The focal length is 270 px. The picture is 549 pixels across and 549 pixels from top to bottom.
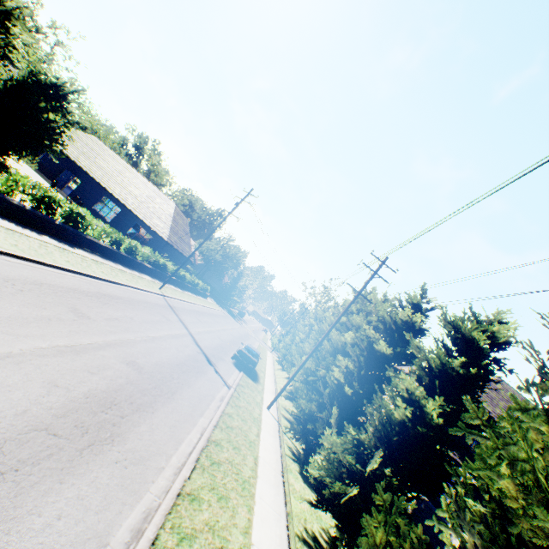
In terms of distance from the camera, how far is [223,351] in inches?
840

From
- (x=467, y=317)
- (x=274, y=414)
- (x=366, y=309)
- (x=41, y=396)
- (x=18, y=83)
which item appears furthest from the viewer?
(x=366, y=309)

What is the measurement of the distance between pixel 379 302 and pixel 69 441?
18532 millimetres

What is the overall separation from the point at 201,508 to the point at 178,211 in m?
36.2

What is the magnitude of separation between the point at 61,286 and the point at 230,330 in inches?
1023

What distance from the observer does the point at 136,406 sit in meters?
7.31

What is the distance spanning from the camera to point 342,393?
1301cm

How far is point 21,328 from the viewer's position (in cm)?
660

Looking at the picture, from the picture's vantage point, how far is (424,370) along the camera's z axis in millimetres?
9102

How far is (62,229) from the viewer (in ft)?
47.8

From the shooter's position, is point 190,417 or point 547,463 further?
point 190,417

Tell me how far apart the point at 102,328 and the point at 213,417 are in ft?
16.7

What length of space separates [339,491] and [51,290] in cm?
1105

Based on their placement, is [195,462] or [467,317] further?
[467,317]

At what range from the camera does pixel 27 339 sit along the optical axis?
252 inches

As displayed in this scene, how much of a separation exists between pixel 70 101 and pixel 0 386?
1345 cm

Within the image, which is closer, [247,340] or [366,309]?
[366,309]

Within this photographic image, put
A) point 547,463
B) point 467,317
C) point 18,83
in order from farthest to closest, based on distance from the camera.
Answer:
point 18,83
point 467,317
point 547,463

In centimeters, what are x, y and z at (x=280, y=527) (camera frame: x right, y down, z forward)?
(15, 663, 718)

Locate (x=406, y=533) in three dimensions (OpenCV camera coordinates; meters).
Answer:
(2.16, 4.26, 4.51)

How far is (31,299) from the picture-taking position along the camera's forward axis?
7.93 metres

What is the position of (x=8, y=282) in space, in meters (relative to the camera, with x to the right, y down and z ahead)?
(-7.59, 0.23, 7.82)

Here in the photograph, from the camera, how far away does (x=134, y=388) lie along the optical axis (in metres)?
7.94
